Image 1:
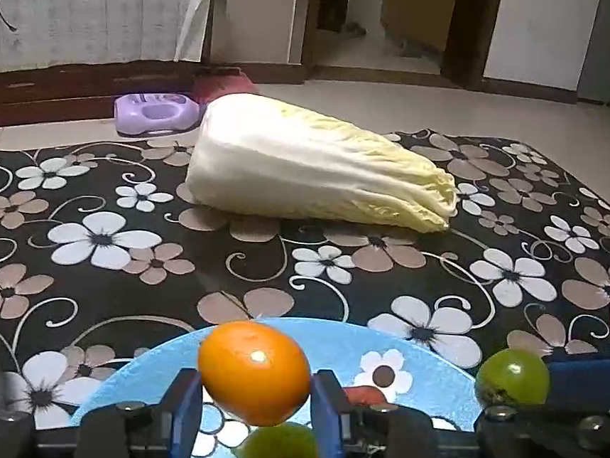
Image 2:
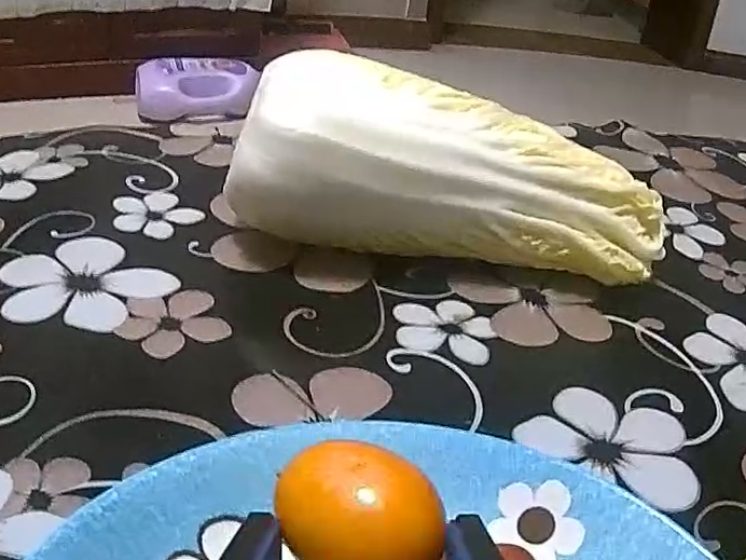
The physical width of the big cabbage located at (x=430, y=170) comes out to seven centimetres.
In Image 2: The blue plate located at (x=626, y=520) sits twenty-two centimetres from the camera.
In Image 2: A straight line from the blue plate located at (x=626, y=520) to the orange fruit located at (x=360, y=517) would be ten centimetres long.
